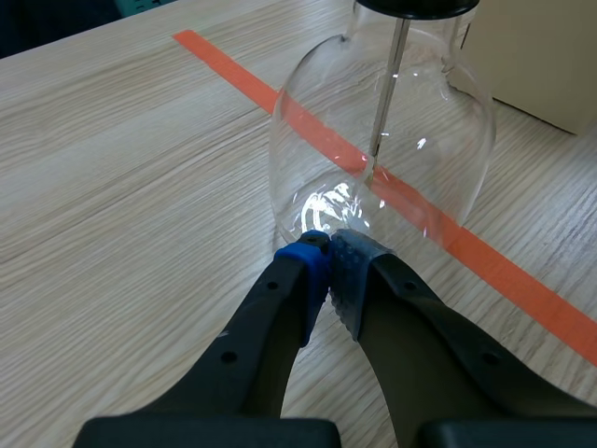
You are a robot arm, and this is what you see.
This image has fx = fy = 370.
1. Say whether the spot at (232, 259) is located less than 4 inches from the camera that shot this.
No
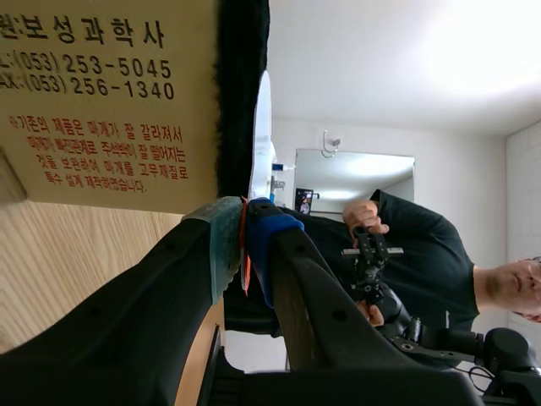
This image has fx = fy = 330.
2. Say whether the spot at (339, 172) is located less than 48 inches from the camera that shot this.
No
